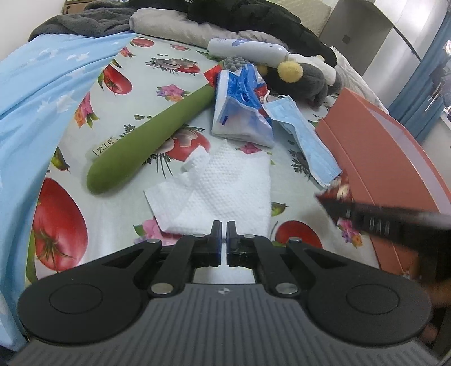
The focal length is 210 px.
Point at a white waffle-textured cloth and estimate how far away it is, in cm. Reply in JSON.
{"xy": [226, 184], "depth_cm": 22.7}
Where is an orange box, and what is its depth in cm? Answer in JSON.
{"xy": [389, 169], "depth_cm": 25.1}
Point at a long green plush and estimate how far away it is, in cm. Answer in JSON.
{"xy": [121, 160], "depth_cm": 18.8}
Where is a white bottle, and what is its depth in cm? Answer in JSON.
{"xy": [265, 53], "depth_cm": 41.7}
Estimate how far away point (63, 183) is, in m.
0.140
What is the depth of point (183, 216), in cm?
19.9
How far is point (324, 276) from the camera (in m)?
0.061
